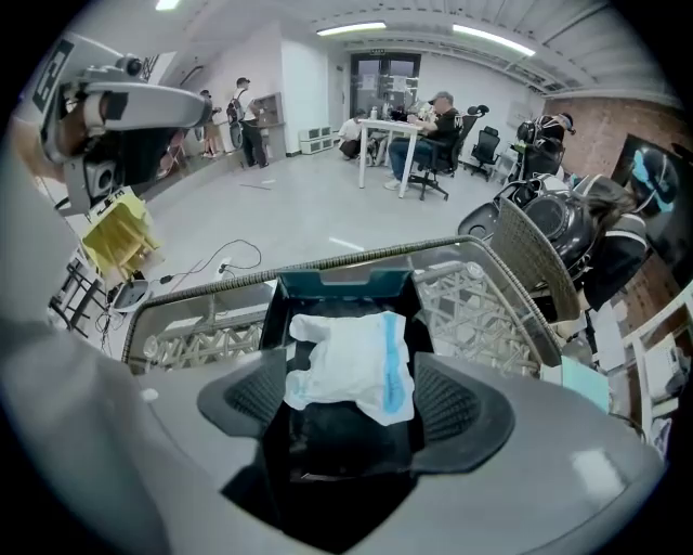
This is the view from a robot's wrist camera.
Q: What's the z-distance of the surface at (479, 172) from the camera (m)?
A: 3.050 m
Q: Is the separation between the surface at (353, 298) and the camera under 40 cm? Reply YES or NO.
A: YES
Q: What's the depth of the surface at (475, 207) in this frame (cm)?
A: 177.5 cm
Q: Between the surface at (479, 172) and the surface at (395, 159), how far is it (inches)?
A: 131.8 in
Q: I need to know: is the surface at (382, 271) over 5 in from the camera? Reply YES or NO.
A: YES
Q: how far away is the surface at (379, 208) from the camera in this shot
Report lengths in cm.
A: 155.7 cm
